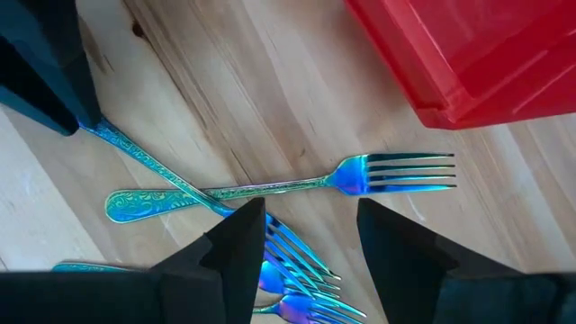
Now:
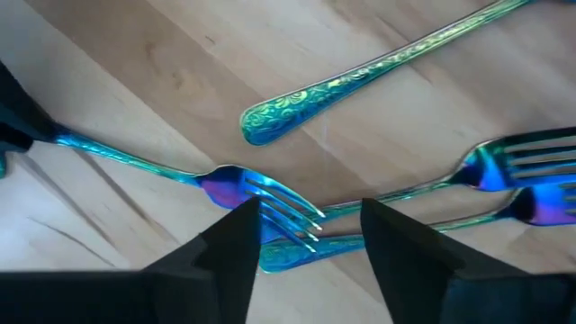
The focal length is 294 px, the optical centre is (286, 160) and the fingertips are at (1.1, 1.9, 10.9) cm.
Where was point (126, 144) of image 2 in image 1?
out of view
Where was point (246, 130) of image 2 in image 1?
[109, 207]
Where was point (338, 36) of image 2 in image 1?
[202, 152]
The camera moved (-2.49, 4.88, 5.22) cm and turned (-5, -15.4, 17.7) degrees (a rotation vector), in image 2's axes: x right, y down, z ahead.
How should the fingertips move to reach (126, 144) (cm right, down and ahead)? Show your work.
Match in image 1: out of view, so can't triangulate
Estimated depth ≈ 16.3 cm
Right of the camera = (x − centre x) × depth / focal length = (126 − 286) × 16.3 / 294 = -8.9 cm
Down from the camera = (y − centre y) × depth / focal length = (144 − 160) × 16.3 / 294 = -0.9 cm
From the fingertips = (right, down, depth) − fingertips = (-8.9, -0.9, 16.3) − (1.1, 1.9, 10.9) = (-10.0, -2.8, 5.4) cm
If I closed now, would that point be between the fingertips? no
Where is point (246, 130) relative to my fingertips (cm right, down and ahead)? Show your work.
Match in image 1: (109, 207)
Lens distortion: small
Without the rotation = (109, 207) rotated by (5, 15.4, -17.7) degrees = (220, 212)
Disparity in y = 212 − 130 = 82 px
Pixels from centre = 212 − 160 = 52 px
Depth = (focal length × move down − pixels from centre × move ahead) / disparity = (294 × 4.88 − 52 × 5.22) / 82 = (1434.72 − 271.44) / 82 = 1163.28 / 82 = 14.2 cm
Right of the camera = (x − centre x) × depth / focal length = (246 − 286) × 14.2 / 294 = -1.9 cm
Down from the camera = (y − centre y) × depth / focal length = (130 − 160) × 14.2 / 294 = -1.4 cm
From the fingertips = (right, down, depth) − fingertips = (-1.9, -1.4, 14.2) − (1.1, 1.9, 10.9) = (-3.0, -3.3, 3.3) cm
If I closed now, would that point be between the fingertips? no
